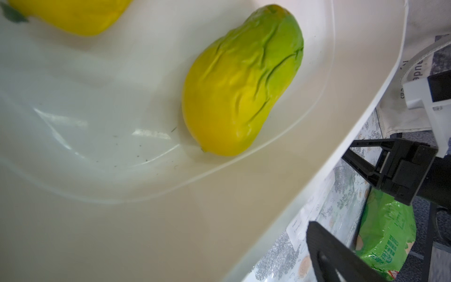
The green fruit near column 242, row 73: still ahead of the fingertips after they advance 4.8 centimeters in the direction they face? No
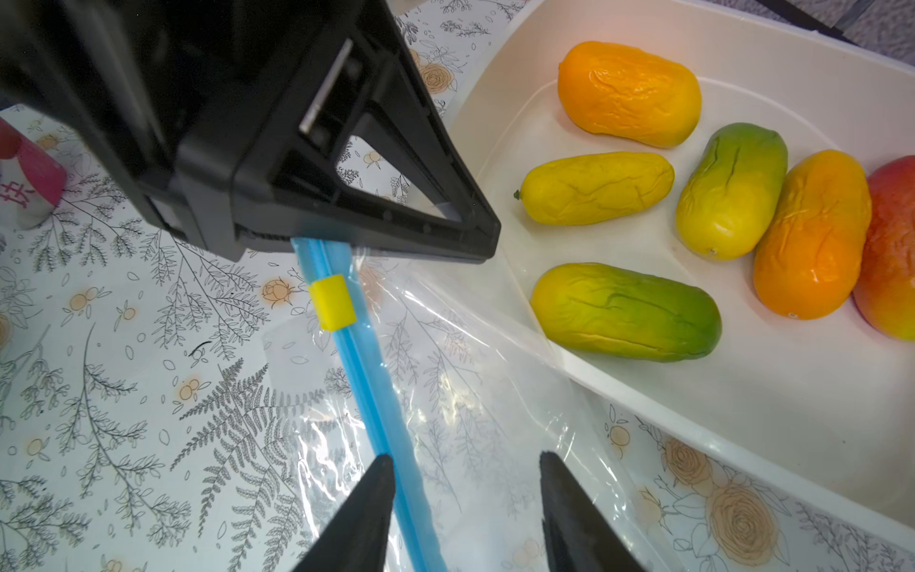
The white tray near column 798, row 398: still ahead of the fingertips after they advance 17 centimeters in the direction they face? No
